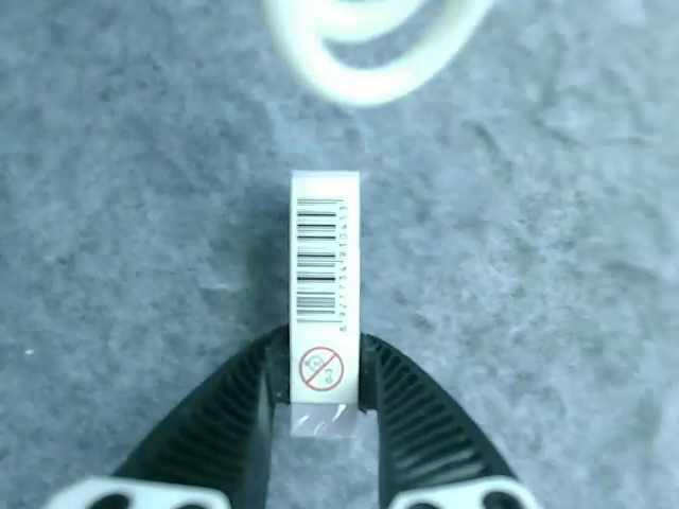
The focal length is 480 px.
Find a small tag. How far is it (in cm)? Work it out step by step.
Location: (324, 196)
Edges: (324, 172), (324, 403)
Apparent span = 403 - 172 = 231 px
Real span ≈ 5.4 cm
Distance = focal length * real span / apparent span = 480 * 5.4 / 231 = 11.2 cm
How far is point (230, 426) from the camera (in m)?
0.091
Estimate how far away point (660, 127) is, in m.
0.131
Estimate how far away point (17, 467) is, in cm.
13.2
